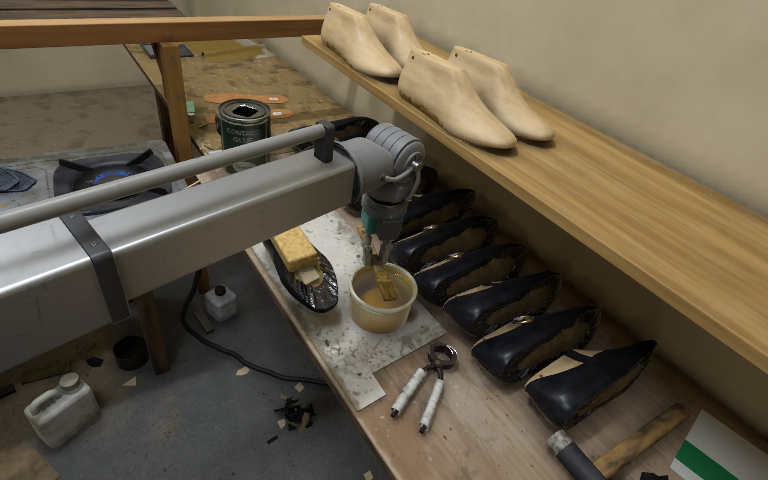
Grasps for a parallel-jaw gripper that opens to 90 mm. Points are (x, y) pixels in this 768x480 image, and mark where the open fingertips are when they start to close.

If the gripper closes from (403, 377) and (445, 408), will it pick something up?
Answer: Yes

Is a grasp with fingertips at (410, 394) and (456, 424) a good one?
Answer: No

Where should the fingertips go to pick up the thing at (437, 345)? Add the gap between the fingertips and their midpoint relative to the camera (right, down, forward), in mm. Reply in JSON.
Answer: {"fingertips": [[406, 374], [447, 397]], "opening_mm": 71, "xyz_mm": [66, 225, 713]}

